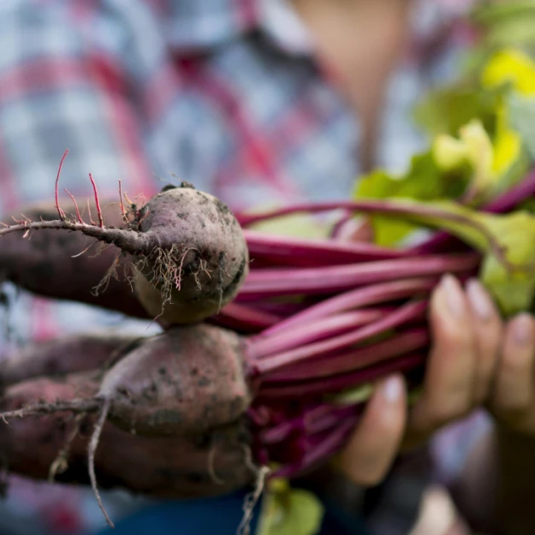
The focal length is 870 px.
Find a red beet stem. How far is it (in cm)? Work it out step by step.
Position in the image: (350, 276)
Opposite edges: (240, 291), (478, 260)
Size in the image = √((478 - 240)² + (291 - 260)²) = 240 px
Physical size ≈ 12.4 cm
Distance = focal length · physical size / size in the image = 870 · 12.4 / 240 = 45.0 cm
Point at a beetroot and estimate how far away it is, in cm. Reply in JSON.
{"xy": [166, 251], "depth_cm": 33.2}
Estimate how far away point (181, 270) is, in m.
0.332
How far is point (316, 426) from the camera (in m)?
0.450
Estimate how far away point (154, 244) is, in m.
0.330
